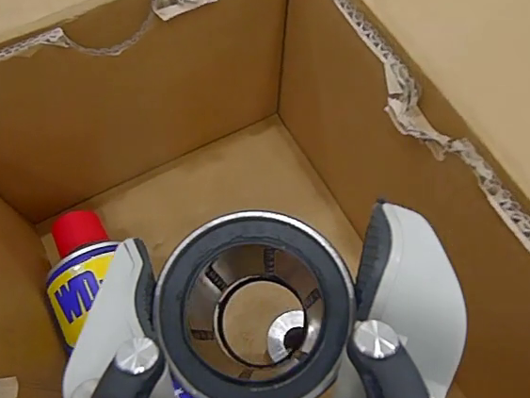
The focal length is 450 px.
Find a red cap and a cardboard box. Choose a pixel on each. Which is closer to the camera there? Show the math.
Red cap: pixel (75, 229), depth ≈ 29.4 cm
Cardboard box: pixel (448, 46), depth ≈ 21.3 cm
Comparison: 21.3 < 29.4
Closer: cardboard box
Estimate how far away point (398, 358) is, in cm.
8.4
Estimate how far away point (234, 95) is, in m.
0.341
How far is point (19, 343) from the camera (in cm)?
21.3
